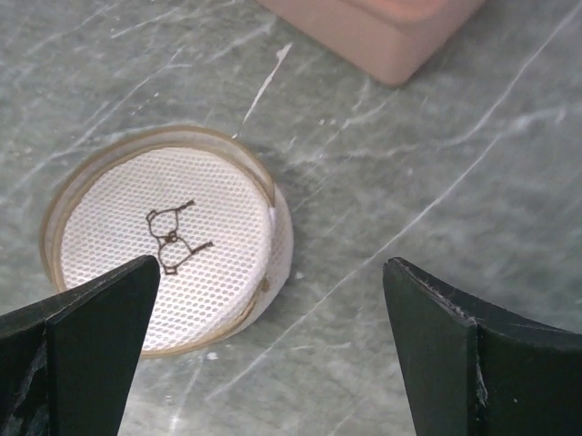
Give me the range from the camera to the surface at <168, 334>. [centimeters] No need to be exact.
25cm

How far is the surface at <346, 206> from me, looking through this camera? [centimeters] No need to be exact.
34cm

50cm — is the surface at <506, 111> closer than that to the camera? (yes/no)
Yes

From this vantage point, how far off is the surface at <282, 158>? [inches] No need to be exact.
14in

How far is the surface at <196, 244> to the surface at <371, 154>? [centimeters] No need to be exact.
17cm

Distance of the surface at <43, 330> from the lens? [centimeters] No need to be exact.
8cm

